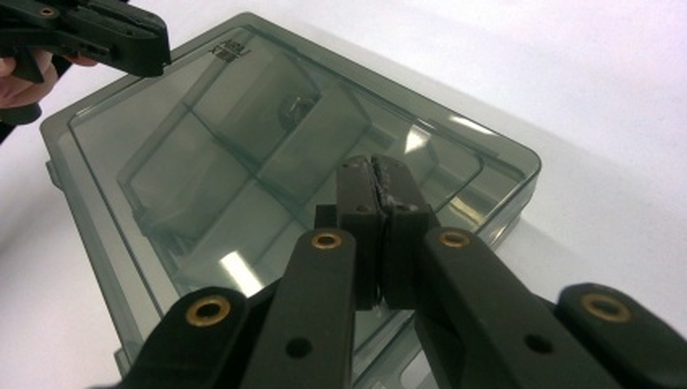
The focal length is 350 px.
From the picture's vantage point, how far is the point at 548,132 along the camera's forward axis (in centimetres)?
16.0

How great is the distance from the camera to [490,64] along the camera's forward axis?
185 mm

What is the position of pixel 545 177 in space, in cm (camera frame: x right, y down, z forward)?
(8.9, -0.7, 15.4)

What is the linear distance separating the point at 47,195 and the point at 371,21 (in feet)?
1.14

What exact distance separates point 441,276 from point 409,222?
0.056ft

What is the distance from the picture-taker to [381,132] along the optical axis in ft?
0.65

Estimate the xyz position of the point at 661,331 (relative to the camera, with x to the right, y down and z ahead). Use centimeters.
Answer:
(4.8, 2.1, 5.2)

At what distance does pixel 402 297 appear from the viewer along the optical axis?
85 millimetres

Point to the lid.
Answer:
(227,162)

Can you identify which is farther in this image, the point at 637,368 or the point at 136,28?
the point at 136,28

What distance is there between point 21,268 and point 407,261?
38.3 cm

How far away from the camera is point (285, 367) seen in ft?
0.15

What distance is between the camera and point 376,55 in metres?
0.22

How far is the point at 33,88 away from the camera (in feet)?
0.68

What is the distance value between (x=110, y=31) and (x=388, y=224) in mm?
169

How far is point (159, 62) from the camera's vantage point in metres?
0.18

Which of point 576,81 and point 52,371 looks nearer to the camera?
point 576,81

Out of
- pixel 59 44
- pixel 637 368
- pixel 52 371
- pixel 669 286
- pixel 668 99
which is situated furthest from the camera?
pixel 52 371
